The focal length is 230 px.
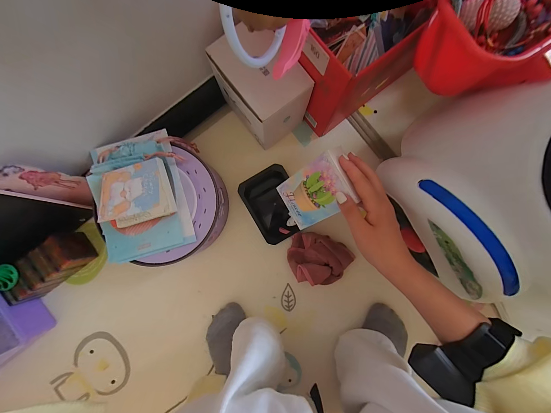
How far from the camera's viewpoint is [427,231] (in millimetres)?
304

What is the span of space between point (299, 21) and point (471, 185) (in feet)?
0.889

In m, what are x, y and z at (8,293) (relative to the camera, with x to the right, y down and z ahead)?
(-0.465, 0.152, 0.407)

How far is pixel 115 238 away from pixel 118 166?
113 millimetres

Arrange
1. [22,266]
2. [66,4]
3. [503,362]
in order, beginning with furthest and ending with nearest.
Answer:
[22,266], [66,4], [503,362]

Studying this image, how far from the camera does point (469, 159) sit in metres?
0.274

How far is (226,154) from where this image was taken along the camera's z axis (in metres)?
0.461

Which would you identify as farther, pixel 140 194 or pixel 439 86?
pixel 140 194

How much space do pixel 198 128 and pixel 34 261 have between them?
1.230ft

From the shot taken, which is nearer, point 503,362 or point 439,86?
point 503,362

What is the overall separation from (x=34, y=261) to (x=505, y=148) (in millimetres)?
698

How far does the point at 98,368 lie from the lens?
46.0 centimetres

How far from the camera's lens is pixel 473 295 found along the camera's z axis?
315 millimetres

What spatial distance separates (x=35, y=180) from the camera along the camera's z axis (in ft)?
1.112

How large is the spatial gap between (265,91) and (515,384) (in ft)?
1.375

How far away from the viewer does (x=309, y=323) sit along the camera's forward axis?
1.517 ft

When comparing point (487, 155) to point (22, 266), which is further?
point (22, 266)

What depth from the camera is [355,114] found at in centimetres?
48.0

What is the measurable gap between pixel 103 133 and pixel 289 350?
1.678 feet

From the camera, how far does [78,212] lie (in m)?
0.457

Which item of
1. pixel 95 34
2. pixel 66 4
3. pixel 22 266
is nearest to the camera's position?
pixel 66 4

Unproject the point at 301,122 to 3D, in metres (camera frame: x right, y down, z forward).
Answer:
(0.052, -0.168, 0.469)

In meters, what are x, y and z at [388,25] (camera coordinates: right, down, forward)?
(0.167, -0.268, 0.345)
